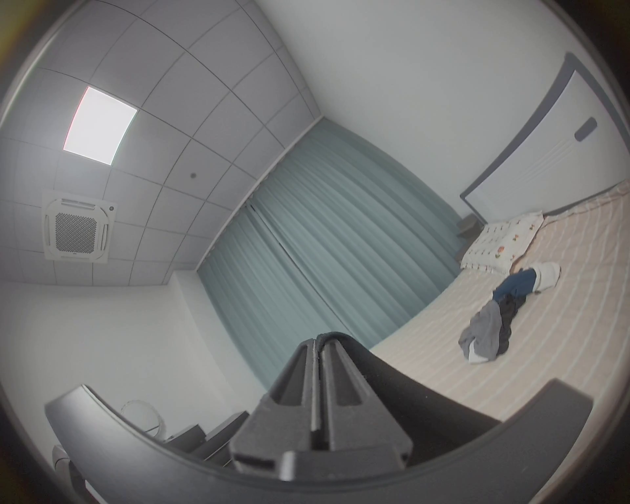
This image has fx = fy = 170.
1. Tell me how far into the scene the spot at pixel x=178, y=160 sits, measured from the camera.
1.33 m.
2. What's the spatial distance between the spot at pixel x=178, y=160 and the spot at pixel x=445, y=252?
2.89 m or so.
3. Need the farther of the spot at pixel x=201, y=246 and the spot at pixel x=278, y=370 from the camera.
Probably the spot at pixel x=201, y=246.
